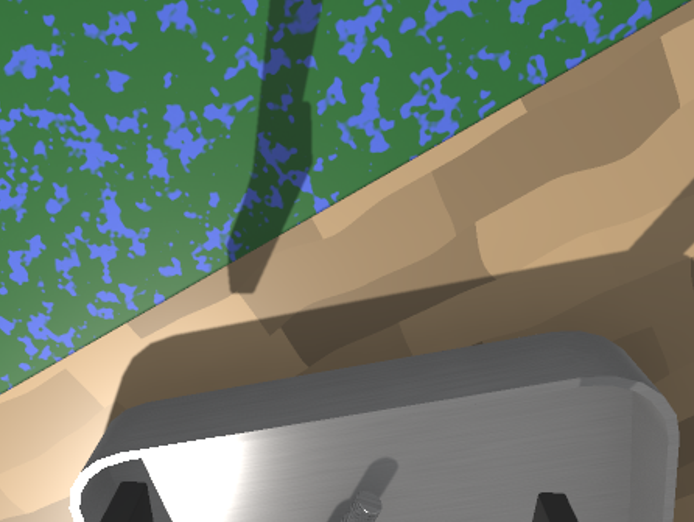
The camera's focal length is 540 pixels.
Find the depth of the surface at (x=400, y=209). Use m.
0.154 m
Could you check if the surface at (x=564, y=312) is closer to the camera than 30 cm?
Yes
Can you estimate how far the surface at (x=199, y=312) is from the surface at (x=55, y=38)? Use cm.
8.2 cm
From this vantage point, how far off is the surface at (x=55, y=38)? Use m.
0.138 m
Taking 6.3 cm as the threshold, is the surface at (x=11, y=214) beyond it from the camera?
Yes
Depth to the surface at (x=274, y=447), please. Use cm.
18.4 cm
